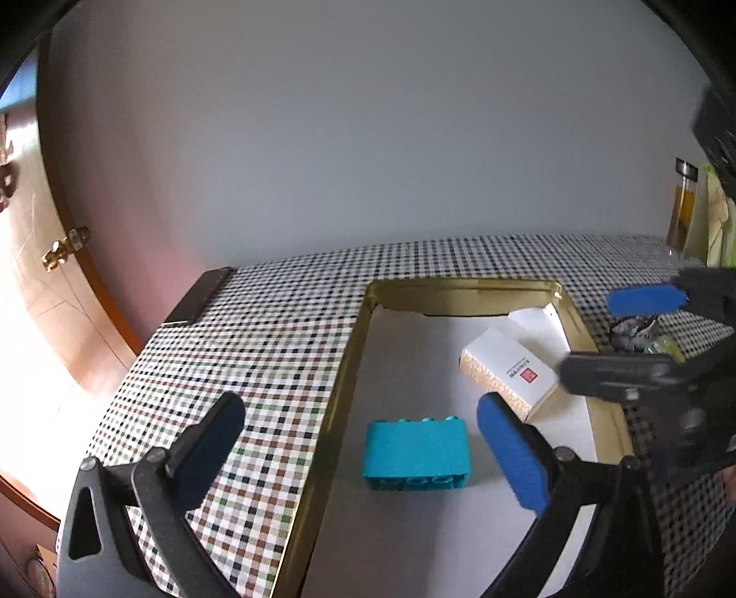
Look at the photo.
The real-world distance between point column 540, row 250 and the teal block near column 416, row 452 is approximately 38.1 cm.
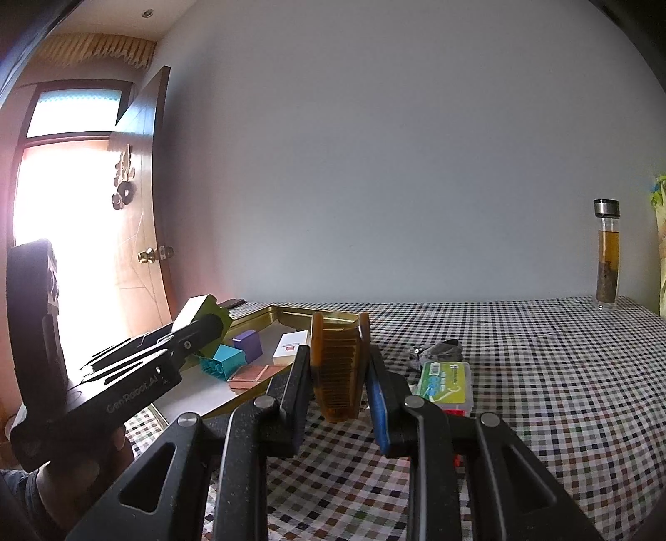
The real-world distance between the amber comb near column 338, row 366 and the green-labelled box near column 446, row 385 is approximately 15.0 cm.
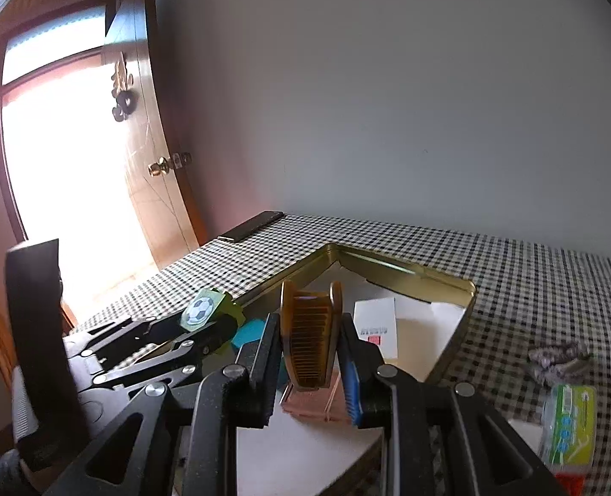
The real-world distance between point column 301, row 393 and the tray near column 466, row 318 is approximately 14.8 cm.
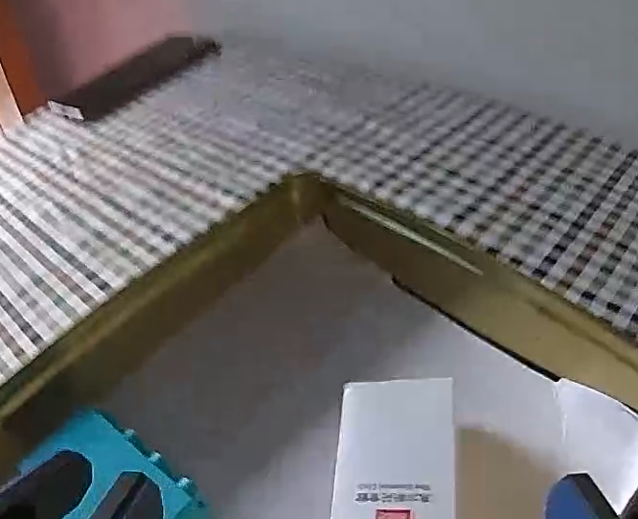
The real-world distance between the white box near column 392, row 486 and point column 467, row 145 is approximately 26.2 cm.
